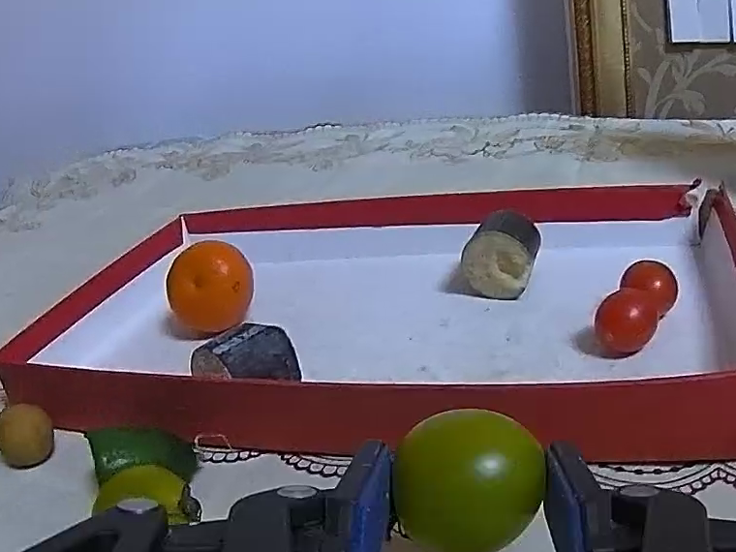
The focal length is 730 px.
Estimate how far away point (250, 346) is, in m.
0.267
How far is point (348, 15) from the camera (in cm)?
104.5
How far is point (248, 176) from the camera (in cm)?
65.1
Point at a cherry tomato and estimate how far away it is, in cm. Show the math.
Position in the image: (628, 314)
Edge pixels: (614, 354), (636, 289)
Size in the image = sqrt((636 - 614)**2 + (354 - 289)**2) = 69 px
Real size ~ 2.8 cm
Depth = focal length * real size / size in the image = 730 * 2.8 / 69 = 29.6 cm
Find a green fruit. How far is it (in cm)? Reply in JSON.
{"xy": [466, 471], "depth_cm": 13.2}
